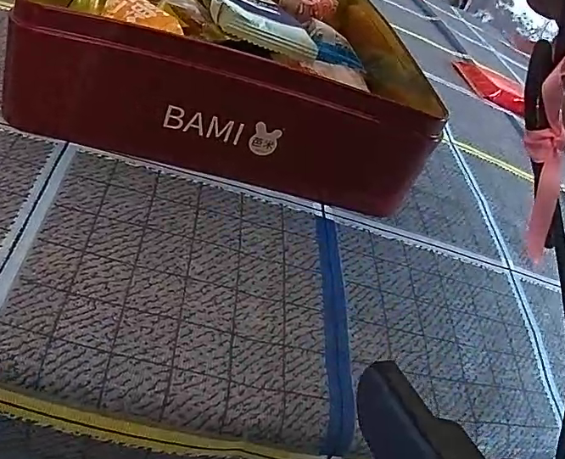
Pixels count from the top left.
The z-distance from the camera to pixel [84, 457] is 131 millimeters.
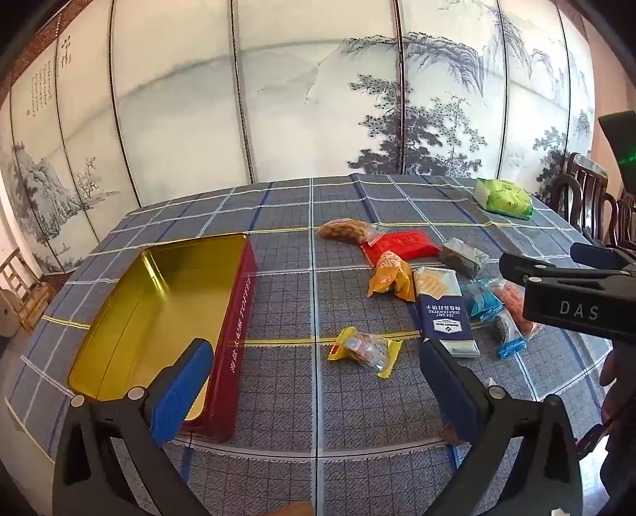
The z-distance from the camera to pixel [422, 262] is 311 millimeters.
